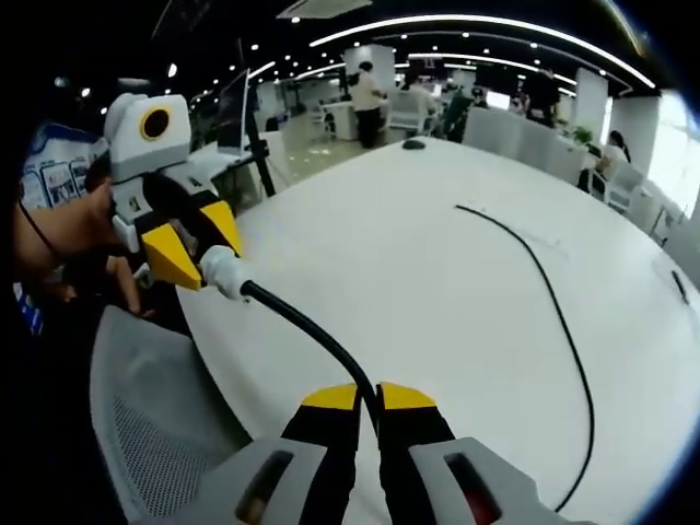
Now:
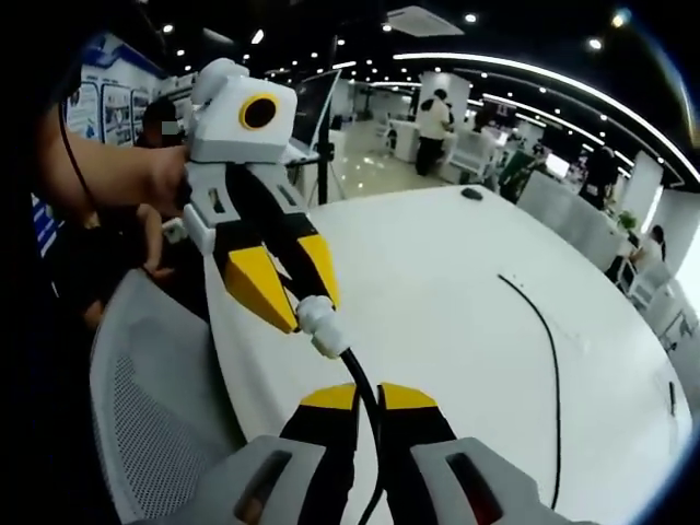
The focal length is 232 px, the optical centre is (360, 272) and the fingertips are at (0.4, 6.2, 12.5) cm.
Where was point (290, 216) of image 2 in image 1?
[196, 195]
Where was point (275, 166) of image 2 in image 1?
[185, 164]
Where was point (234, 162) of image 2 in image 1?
[148, 172]
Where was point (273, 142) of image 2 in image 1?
[176, 144]
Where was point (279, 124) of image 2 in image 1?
[175, 126]
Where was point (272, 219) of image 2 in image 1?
[182, 203]
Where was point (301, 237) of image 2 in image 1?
[203, 207]
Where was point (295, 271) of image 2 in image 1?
[200, 235]
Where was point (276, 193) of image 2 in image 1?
[184, 183]
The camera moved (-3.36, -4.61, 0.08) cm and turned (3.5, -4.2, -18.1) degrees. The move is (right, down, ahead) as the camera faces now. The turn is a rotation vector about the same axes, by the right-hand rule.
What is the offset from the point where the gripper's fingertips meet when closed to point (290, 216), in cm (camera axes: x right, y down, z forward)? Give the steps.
Same point in image 1: (196, 195)
Lens distortion: too large to triangulate
Estimated depth: about 13.9 cm
Right of the camera: about -4.4 cm
Down from the camera: about -3.6 cm
From the fingertips = (right, down, depth) - fingertips = (-4.4, -3.6, 13.9) - (0.4, 6.2, 12.5) = (-4.8, -9.8, 1.4) cm
Would the fingertips close on that exact spot? no
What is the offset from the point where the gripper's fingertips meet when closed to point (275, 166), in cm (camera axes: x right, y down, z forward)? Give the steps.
Same point in image 1: (185, 164)
Lens distortion: too large to triangulate
Estimated depth: about 15.7 cm
Right of the camera: about -6.6 cm
Down from the camera: about -8.2 cm
From the fingertips = (right, down, depth) - fingertips = (-6.6, -8.2, 15.7) - (0.4, 6.2, 12.5) = (-7.0, -14.4, 3.2) cm
Would the fingertips close on that exact spot? no
